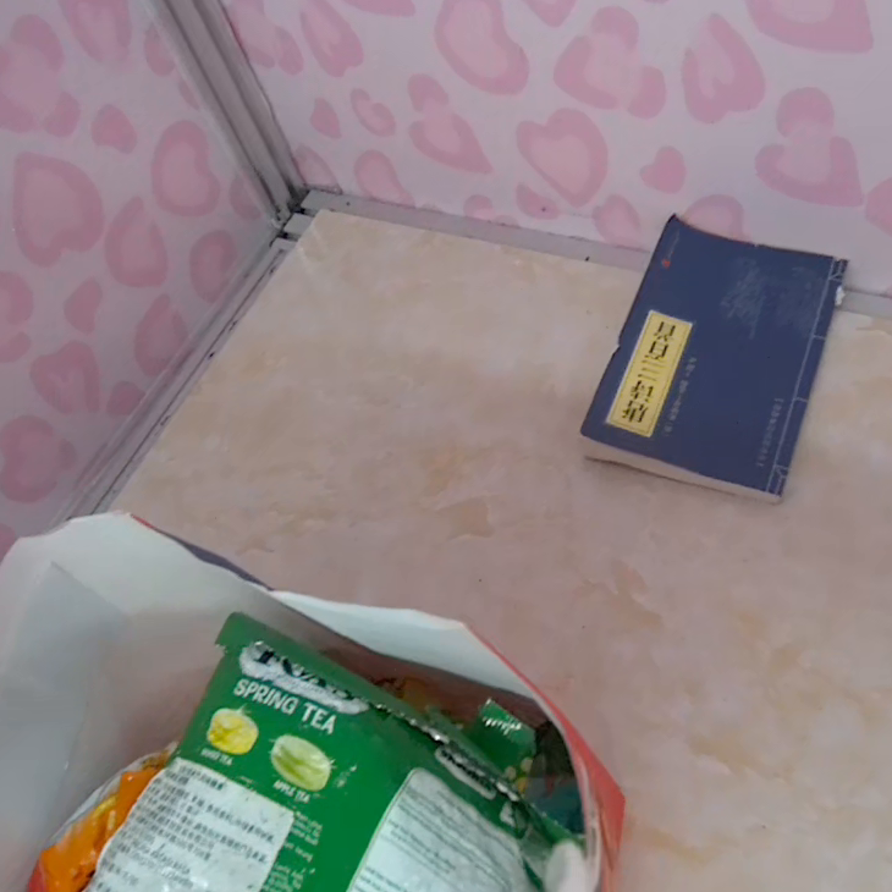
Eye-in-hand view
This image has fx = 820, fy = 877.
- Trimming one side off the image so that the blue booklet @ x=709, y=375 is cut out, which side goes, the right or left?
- right
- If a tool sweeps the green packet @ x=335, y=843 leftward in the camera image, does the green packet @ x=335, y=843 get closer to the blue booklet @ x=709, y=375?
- no
